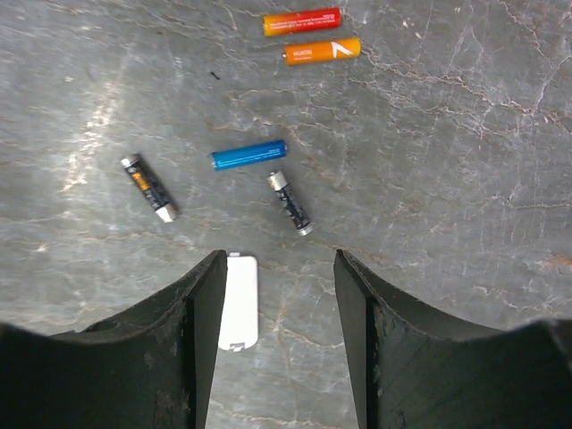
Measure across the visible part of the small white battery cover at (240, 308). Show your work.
Physical size ~ 6.3 cm
Endpoints: (236, 350), (247, 255)
Apparent size = sqrt((247 - 236)**2 + (350 - 255)**2) = 96 px
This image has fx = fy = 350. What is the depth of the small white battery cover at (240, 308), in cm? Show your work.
Depth = focal length * physical size / apparent size = 350 * 6.3 / 96 = 23.0 cm
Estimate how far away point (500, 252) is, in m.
0.252
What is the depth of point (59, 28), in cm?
17.8
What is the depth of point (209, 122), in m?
0.200
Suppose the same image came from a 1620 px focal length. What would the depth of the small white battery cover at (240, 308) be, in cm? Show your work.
Depth = focal length * physical size / apparent size = 1620 * 6.3 / 96 = 106.3 cm
